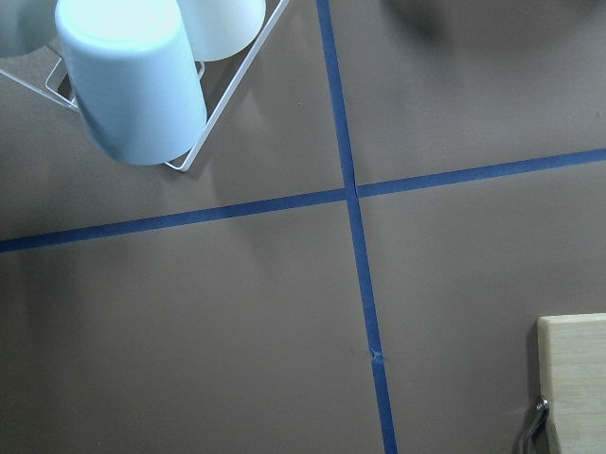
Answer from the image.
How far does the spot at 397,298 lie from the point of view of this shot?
The spot at 397,298 sits 35.9 cm from the camera.

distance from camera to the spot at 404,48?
The spot at 404,48 sits 35.9 cm from the camera.

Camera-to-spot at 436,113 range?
From the viewpoint of this photo, the spot at 436,113 is 35.8 cm away.

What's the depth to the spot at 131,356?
Along the camera's viewing axis, the spot at 131,356 is 36.6 cm out.

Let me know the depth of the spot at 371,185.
The estimated depth of the spot at 371,185 from the camera is 36.0 cm.

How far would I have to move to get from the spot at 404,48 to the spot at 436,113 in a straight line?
The Euclidean distance from the spot at 404,48 to the spot at 436,113 measures 5.9 cm.

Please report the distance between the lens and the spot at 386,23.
The spot at 386,23 has a depth from the camera of 35.9 cm.

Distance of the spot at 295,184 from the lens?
The image puts the spot at 295,184 at a depth of 36.2 cm.

